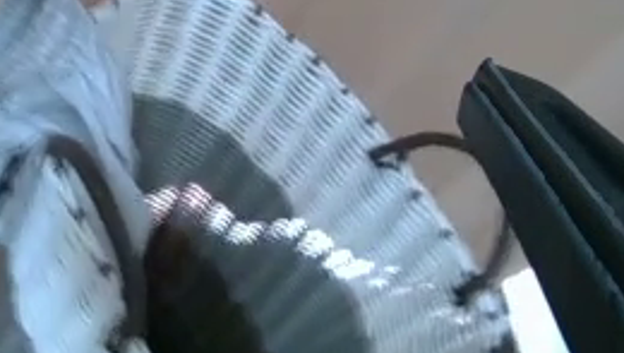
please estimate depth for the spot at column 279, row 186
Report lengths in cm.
That's 83.0 cm.
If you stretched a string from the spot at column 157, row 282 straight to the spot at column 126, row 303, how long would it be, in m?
Best guess: 0.497 m.
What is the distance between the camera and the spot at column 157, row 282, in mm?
969 mm or so.
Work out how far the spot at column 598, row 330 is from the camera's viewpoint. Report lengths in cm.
15.0 cm, roughly.
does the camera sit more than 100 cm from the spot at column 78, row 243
Nope
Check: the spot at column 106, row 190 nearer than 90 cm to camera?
Yep
